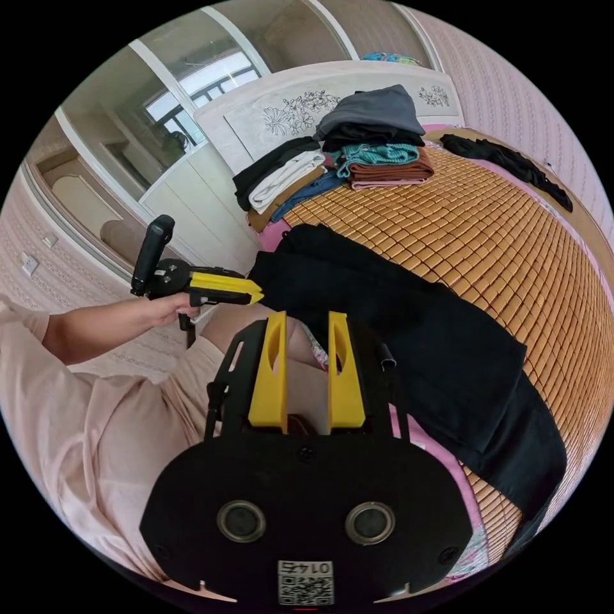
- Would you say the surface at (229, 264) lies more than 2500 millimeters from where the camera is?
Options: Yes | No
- No
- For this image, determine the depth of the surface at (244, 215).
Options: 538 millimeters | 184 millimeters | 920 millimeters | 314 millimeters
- 920 millimeters
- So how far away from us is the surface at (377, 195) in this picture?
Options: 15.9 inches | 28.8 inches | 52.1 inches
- 15.9 inches
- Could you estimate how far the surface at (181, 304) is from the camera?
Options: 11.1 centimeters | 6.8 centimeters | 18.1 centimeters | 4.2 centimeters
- 18.1 centimeters
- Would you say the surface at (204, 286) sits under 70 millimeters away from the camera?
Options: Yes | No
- No
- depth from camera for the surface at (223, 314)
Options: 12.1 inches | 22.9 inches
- 12.1 inches
